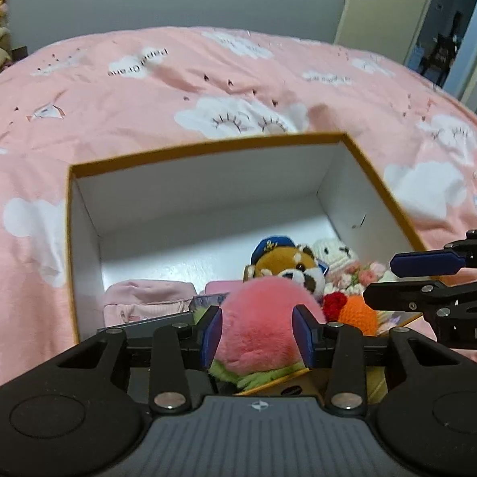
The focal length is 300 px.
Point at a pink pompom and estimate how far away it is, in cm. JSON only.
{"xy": [256, 342], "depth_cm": 18.6}
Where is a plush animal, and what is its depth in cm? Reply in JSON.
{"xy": [276, 256], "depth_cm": 27.7}
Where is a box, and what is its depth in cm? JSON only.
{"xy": [187, 213], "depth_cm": 34.9}
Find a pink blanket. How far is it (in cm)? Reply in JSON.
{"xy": [88, 98], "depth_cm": 49.2}
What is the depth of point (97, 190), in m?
0.261
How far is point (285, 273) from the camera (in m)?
0.262
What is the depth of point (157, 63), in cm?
62.3
